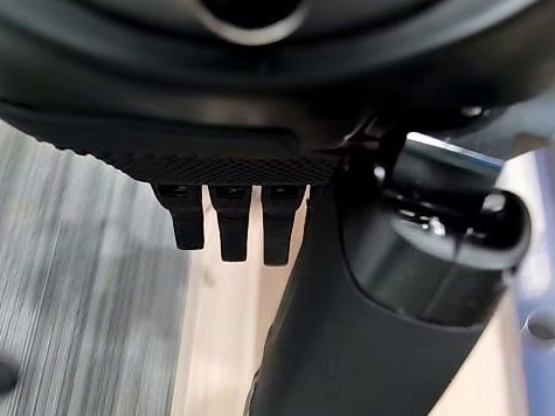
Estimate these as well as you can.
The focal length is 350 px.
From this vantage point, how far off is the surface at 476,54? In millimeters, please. Looks like 49 millimeters.
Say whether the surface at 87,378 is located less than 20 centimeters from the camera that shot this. No.
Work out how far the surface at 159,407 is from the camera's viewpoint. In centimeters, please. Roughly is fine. Close to 50 centimeters.
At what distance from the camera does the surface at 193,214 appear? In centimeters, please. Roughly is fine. 14 centimeters.
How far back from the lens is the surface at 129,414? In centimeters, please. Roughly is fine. The depth is 48 centimeters.
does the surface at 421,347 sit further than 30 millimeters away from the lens Yes.
